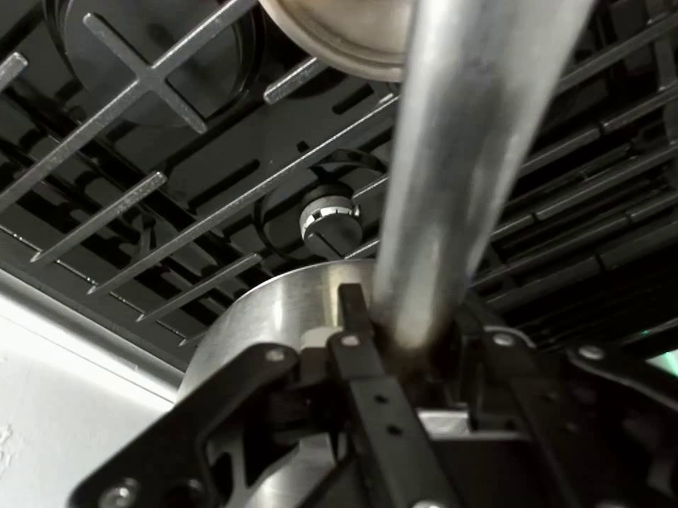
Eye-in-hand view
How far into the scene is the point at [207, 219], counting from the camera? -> ~37.4 centimetres
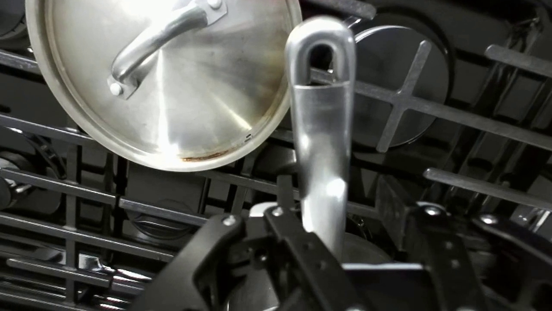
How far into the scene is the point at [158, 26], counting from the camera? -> ~18.2 centimetres
